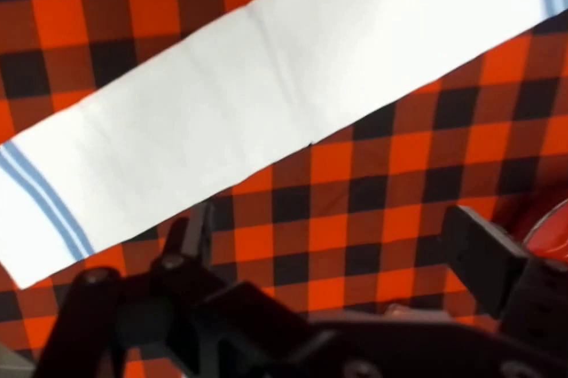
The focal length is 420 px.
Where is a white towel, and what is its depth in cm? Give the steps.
Pixel: (358, 30)
Edges: (238, 10), (308, 144)
Span in pixels = sqrt((308 - 238)^2 + (144 - 10)^2) = 151 px
True span: about 14.3 cm
Distance = focal length * true span / span in pixels = 420 * 14.3 / 151 = 39.8 cm
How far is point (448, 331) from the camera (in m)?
0.093
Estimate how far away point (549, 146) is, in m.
0.439
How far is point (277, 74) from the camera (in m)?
0.393
